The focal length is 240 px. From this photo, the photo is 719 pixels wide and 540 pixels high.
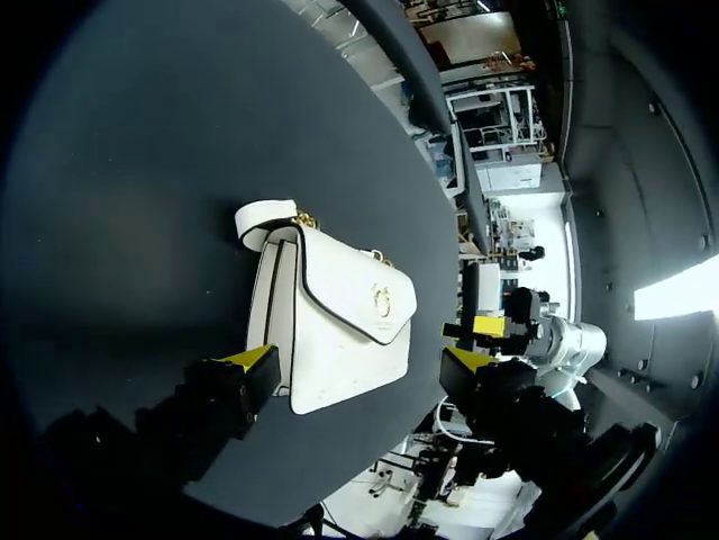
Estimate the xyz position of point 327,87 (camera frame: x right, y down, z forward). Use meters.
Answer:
(-0.044, -0.249, 0.257)

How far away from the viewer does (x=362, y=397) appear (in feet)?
0.99

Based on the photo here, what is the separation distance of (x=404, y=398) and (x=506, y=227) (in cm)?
553.9

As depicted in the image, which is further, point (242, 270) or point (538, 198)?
point (538, 198)

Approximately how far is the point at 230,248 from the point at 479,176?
4628mm

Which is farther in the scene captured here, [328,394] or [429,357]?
[429,357]

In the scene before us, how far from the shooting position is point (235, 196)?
6.52 inches

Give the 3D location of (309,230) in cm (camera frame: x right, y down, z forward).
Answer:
(-3.6, -2.7, 16.8)

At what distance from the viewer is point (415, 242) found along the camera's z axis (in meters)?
0.47

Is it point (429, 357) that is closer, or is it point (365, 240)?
point (365, 240)

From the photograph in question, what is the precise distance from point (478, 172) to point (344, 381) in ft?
14.84

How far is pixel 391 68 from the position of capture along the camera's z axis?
2169 mm

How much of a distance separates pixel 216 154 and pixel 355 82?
0.978 ft

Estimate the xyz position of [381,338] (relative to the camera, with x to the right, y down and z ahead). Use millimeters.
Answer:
(21, 66, 216)

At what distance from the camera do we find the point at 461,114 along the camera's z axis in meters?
2.79

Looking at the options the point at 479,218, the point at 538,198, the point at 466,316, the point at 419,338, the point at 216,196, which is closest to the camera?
the point at 216,196

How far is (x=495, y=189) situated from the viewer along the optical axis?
4.09 m

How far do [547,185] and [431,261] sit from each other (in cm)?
537.7

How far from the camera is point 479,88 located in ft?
6.77

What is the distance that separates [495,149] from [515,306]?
13.532 feet

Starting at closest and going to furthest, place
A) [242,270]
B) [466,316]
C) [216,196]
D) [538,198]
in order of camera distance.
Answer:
[216,196], [242,270], [466,316], [538,198]

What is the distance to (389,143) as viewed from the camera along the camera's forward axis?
1.298 feet

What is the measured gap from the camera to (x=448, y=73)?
2.16 meters
